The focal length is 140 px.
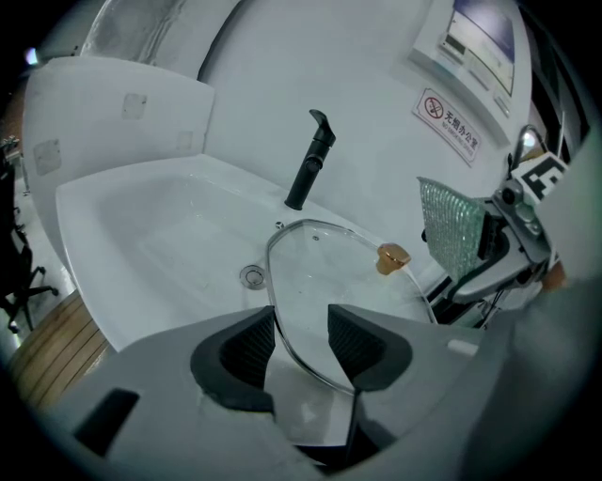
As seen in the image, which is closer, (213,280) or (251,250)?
(213,280)

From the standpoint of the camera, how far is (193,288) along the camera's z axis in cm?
21.1

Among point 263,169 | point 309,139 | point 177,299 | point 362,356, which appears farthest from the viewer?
point 263,169

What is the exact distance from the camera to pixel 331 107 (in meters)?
0.289

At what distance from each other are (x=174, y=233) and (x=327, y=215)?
37.1 cm

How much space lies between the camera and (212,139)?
0.375 m

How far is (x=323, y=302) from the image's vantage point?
292 millimetres

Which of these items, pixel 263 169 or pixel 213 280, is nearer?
pixel 213 280

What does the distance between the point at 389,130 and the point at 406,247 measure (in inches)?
13.91

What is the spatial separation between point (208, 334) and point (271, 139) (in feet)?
1.469

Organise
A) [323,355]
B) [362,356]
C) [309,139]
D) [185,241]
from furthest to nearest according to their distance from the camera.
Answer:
[309,139], [185,241], [323,355], [362,356]

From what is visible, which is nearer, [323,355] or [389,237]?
[323,355]

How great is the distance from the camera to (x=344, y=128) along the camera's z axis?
308mm

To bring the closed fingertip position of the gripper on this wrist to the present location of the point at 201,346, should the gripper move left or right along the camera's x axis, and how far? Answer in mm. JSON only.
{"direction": "left", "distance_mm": 56}

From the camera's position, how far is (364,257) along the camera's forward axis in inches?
12.68

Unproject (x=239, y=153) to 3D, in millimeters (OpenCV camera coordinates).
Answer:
(-196, -266, 385)

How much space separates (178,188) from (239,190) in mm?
141

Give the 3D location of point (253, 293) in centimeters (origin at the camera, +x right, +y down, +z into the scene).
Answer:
(-9.3, 10.7, 25.6)

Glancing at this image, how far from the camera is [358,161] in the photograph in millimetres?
338

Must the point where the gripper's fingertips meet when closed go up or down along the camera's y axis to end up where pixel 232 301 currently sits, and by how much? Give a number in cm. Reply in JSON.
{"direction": "down", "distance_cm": 6.1}

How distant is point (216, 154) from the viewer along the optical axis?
397mm

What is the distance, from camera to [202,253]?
0.261 meters

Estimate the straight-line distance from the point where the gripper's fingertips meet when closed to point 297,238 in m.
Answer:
0.193

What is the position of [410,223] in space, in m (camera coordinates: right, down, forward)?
(0.331, -0.046, 0.370)

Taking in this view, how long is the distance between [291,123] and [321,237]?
32.2cm

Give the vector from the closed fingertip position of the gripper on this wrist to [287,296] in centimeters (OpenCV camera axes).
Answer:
(-3.8, 6.5, 16.4)

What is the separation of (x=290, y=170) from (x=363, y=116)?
0.814ft
